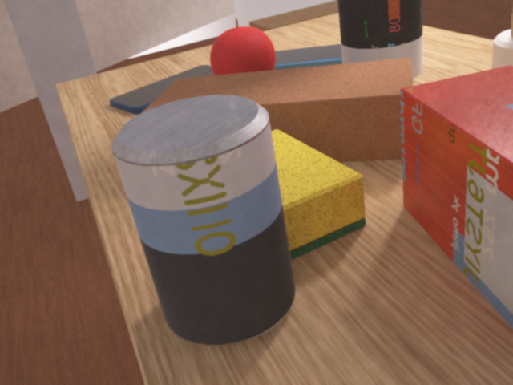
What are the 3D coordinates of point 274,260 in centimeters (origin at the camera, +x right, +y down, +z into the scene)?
(0.9, 3.3, 25.9)

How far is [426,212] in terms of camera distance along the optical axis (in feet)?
1.05

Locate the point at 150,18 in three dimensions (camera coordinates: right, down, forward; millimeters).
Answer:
(-965, -1583, 4855)

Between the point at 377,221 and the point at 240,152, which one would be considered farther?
the point at 377,221

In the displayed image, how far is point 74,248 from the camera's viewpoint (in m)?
2.03

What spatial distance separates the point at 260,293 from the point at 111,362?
1.34m

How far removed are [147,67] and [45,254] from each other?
4.711 feet

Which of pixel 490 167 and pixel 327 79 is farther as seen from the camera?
pixel 327 79

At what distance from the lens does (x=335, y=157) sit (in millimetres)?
428

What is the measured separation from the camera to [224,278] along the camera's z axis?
24.6 centimetres

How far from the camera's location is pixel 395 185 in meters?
0.38

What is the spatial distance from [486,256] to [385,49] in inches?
13.62

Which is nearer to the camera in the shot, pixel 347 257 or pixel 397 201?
pixel 347 257

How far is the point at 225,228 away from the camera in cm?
23.5

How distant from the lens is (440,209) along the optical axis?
0.30 metres

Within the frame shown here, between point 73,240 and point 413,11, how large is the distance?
1.81 meters

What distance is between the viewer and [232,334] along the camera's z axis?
262mm

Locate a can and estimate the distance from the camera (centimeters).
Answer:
[209, 216], 23.0 centimeters
